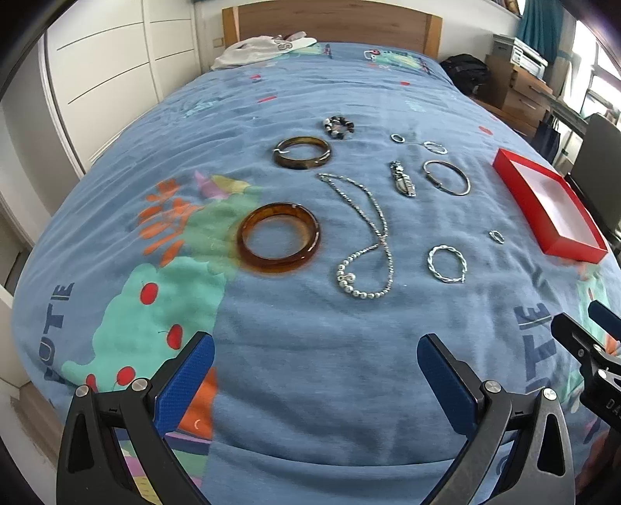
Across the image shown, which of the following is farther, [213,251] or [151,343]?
[213,251]

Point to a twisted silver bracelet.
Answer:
(446,263)

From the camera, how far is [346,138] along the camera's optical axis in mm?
311

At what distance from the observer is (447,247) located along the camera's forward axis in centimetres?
20.6

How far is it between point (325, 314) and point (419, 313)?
0.242ft

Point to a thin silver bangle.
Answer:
(446, 178)

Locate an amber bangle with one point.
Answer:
[278,238]

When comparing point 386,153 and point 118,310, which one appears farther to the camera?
point 386,153

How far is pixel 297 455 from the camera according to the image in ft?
0.39

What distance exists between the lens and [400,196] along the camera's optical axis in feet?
0.81

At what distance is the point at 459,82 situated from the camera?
3.431 ft

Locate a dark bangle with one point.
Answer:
[302, 152]

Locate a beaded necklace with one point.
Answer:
(382, 239)

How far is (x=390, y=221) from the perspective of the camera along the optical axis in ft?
0.74

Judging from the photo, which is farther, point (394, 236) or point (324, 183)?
point (324, 183)

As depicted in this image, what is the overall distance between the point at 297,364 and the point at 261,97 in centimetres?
55.8

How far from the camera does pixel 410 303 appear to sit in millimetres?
177

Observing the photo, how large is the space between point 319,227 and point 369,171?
112 mm

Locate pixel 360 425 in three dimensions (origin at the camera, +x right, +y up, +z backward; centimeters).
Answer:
(2.9, -10.5, -12.8)

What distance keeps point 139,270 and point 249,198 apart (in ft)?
0.47

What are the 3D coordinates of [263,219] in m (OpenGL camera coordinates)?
(-0.050, 0.044, -0.228)

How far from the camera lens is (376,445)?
0.393 ft

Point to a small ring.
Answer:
(496, 236)
